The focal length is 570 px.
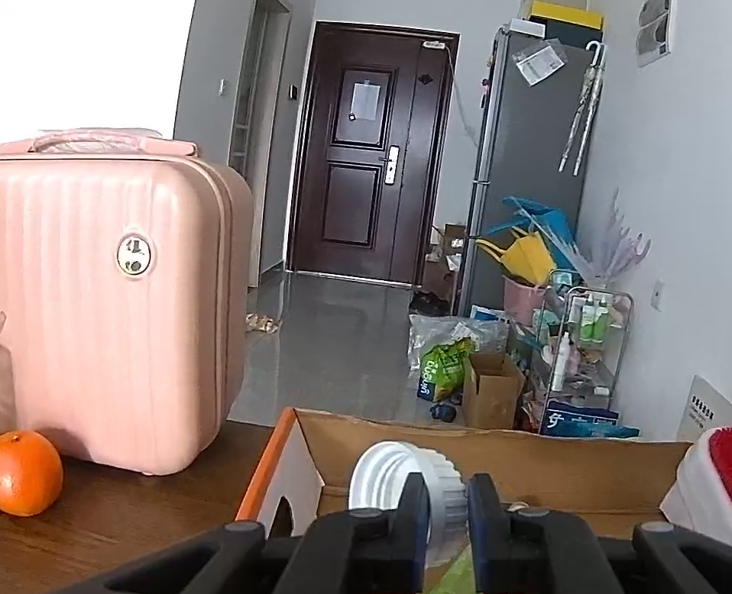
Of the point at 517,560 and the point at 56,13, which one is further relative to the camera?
the point at 56,13

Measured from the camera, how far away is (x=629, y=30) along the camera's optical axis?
2.197 m

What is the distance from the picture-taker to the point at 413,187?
15.116ft

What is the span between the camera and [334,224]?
15.597 ft

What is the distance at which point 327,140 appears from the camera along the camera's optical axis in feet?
15.144

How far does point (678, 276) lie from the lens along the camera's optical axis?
153.6 centimetres

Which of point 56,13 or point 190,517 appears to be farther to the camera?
point 56,13

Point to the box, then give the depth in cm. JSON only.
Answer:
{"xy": [500, 449], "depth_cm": 40.7}

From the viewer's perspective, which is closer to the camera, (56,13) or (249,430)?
(249,430)

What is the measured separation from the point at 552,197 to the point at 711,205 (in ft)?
4.928

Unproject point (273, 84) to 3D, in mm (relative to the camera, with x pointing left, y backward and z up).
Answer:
(686, -3854, 1512)

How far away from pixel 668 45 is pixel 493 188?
1.285 m

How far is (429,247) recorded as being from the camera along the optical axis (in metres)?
4.686

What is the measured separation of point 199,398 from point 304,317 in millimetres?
3244

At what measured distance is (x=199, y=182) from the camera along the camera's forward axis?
37.6 cm

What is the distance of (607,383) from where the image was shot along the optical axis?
191.8 cm

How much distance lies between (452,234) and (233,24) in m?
2.095

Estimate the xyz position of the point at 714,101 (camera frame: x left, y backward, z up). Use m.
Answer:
(-0.982, -1.371, 0.597)

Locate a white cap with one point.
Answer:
[396,480]
